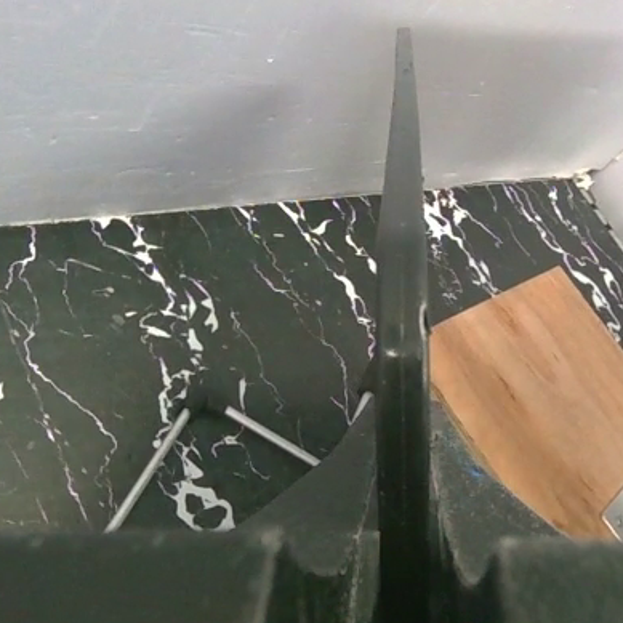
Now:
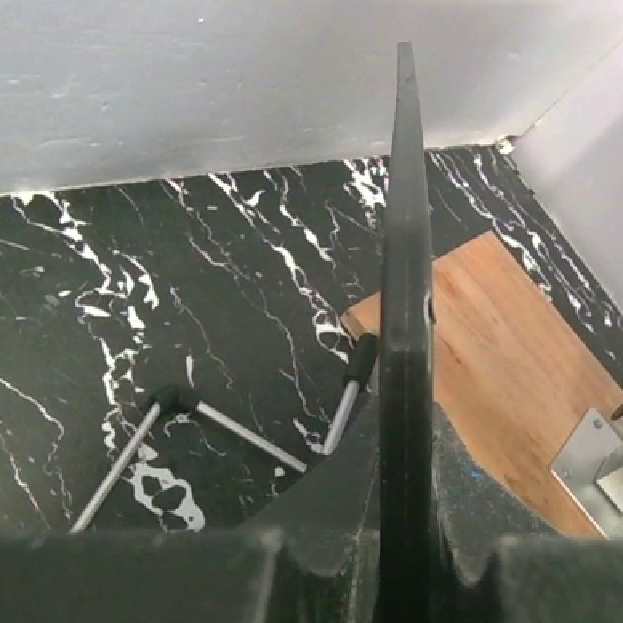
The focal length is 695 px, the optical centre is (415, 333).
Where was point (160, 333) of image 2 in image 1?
[217, 356]
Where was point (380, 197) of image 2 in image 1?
[446, 229]
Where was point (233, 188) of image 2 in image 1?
[300, 216]
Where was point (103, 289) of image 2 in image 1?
[167, 310]
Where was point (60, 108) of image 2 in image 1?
[136, 140]
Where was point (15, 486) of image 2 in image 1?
[67, 494]
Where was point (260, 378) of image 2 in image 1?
[310, 405]
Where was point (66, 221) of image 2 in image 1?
[139, 245]
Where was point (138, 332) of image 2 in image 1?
[196, 353]
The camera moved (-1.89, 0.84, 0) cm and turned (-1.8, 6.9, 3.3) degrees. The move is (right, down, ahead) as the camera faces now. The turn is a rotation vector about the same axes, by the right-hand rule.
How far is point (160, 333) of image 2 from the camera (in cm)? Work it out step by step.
In image 1: (217, 356)
Lens distortion: small
With the camera's turn undone = (217, 356) rotated by (1.8, -6.9, -3.3) degrees = (124, 349)
Parallax in x = 124 - 160 = -36 px
Pixels from centre = 124 - 415 = -291 px
Depth = (focal length · move right - pixels from centre · move ahead) / parallax = (695 · (-1.89) - (-291) · 0) / (-36) = (-1313.55 - 0) / (-36) = -1313.55 / (-36) = 36.5 cm
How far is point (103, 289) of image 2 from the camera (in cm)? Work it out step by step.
In image 1: (167, 310)
Lens distortion: small
With the camera's turn undone = (167, 310) rotated by (1.8, -6.9, -3.3) degrees = (66, 304)
Parallax in x = 66 - 103 = -37 px
Pixels from centre = 66 - 415 = -349 px
Depth = (focal length · move right - pixels from centre · move ahead) / parallax = (695 · (-1.89) - (-349) · 0) / (-37) = (-1313.55 - 0) / (-37) = -1313.55 / (-37) = 35.5 cm
